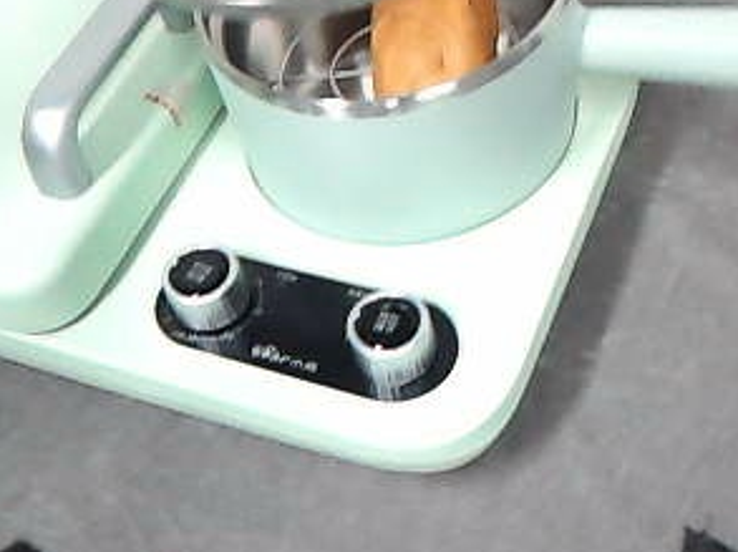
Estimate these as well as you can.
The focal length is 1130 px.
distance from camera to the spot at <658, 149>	0.566 m.
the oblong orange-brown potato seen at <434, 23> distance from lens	0.455 m.
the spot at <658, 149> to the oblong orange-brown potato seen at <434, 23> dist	0.166 m.
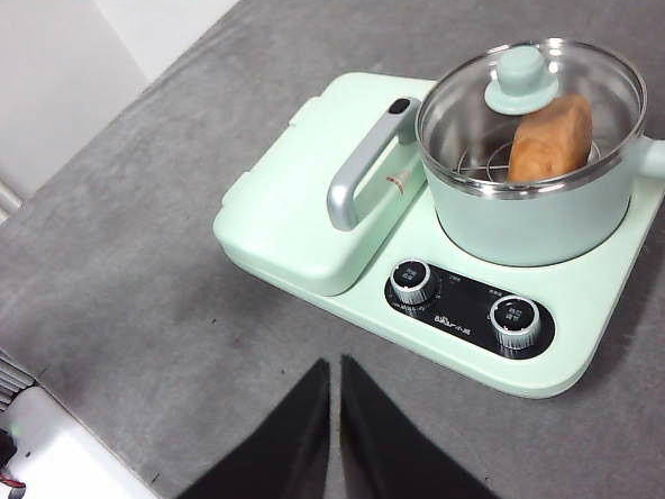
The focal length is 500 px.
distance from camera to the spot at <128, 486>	0.455 m.
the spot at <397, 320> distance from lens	0.406 m.
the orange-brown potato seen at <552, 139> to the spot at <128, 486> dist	0.455 m.
